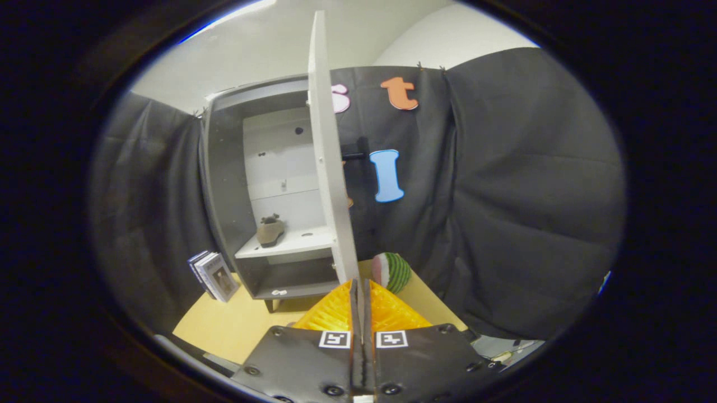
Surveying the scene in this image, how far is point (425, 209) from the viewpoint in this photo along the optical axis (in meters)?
1.012

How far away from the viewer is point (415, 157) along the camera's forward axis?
0.947 meters

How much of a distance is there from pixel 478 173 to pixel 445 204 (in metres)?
0.313

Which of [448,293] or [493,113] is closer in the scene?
[493,113]

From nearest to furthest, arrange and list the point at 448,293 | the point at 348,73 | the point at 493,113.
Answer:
1. the point at 493,113
2. the point at 348,73
3. the point at 448,293

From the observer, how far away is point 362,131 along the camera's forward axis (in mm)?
910

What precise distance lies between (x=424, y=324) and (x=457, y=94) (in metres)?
1.160

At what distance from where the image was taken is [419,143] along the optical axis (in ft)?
3.037

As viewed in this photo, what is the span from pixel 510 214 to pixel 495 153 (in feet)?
1.071

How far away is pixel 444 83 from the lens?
777 mm

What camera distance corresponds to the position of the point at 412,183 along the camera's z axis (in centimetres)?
97.8

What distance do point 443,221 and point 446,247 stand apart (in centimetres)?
22.0

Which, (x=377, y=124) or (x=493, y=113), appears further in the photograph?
(x=377, y=124)

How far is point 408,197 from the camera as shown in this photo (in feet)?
3.267

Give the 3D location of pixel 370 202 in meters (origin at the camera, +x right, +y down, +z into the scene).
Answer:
(0.039, -0.038, 1.014)

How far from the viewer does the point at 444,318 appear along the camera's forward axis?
238 mm

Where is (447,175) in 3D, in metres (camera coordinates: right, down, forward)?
(0.486, -0.222, 0.972)

